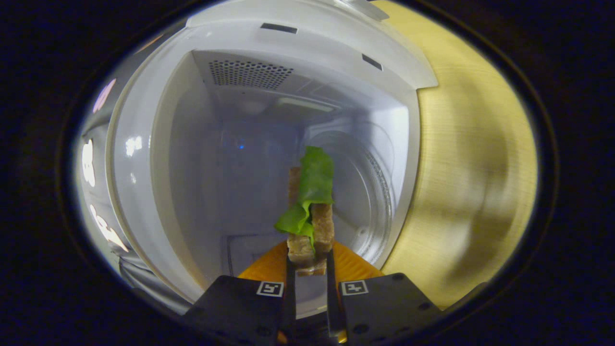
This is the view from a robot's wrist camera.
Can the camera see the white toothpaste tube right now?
no
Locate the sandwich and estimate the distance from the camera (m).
(310, 216), 0.11 m
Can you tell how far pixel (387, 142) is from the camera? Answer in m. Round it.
roughly 0.15 m
